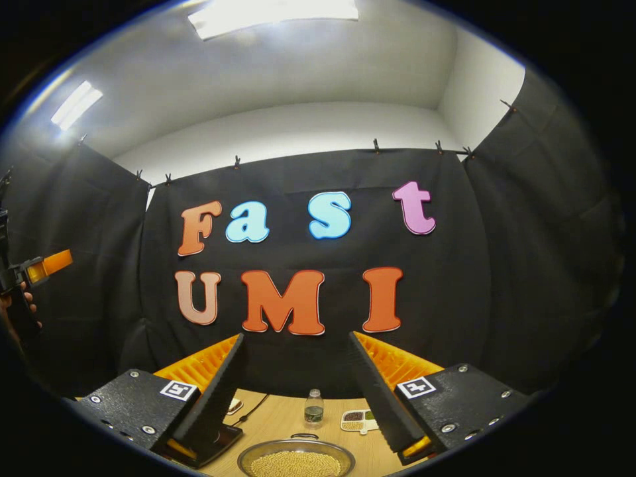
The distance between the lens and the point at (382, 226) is 0.777 m.
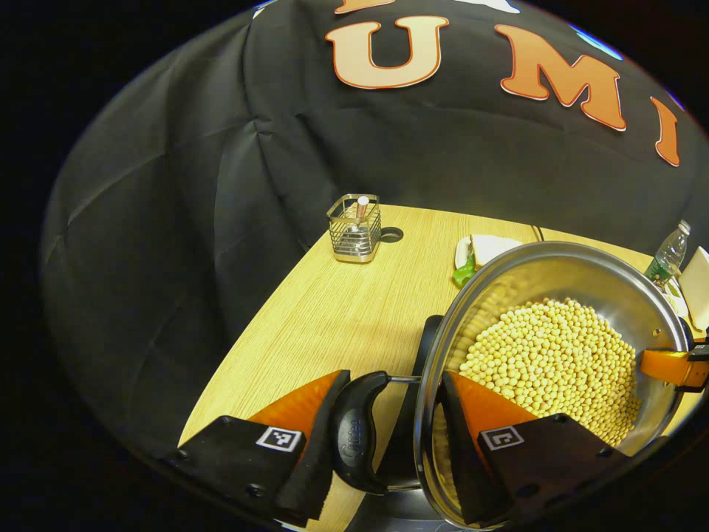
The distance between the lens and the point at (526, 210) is 0.483 m.
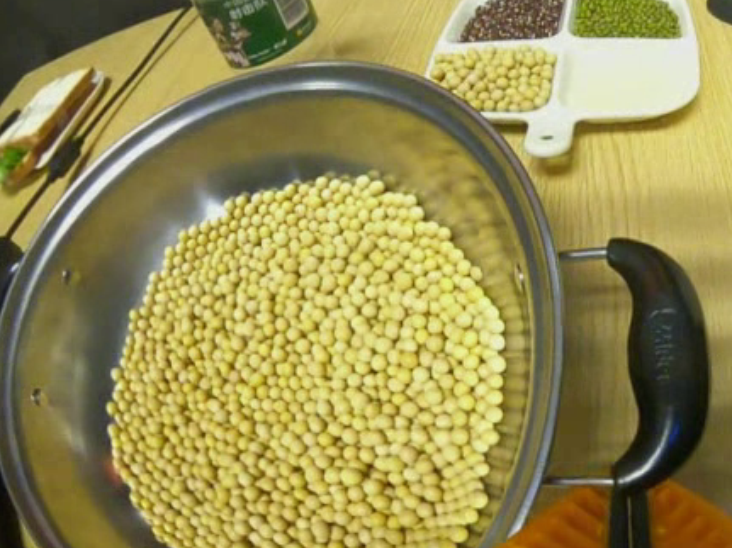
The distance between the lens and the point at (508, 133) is 0.263 m.
